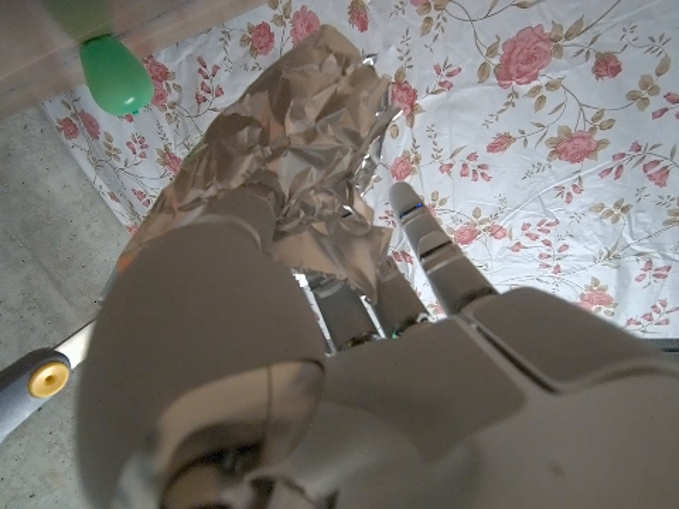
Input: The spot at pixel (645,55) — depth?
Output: Maybe 0.534 m.
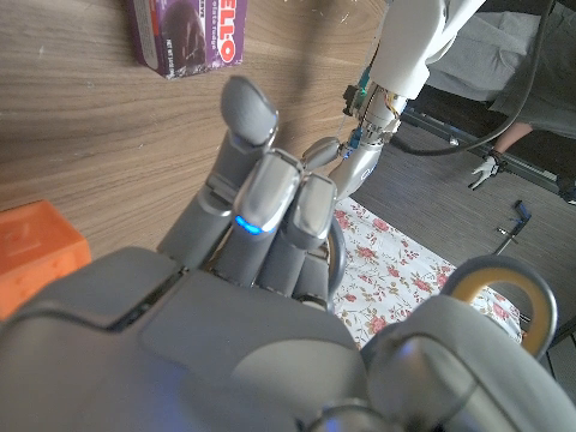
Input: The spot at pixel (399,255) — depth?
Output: Maybe 1.145 m.
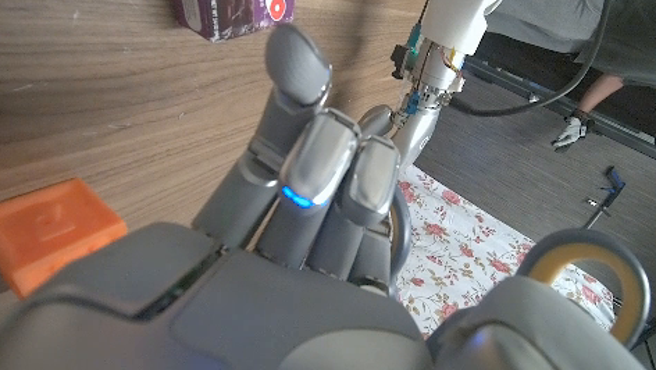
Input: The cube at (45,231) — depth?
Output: Maybe 0.192 m.
